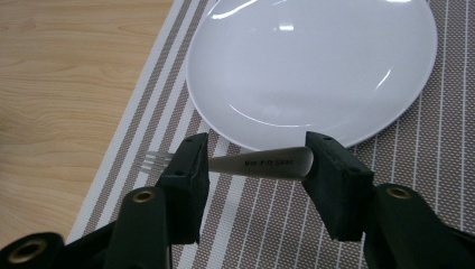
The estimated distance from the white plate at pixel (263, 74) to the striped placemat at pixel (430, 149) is 13.9 cm.
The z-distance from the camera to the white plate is 22.3 cm.
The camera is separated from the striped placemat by 16.7 cm.
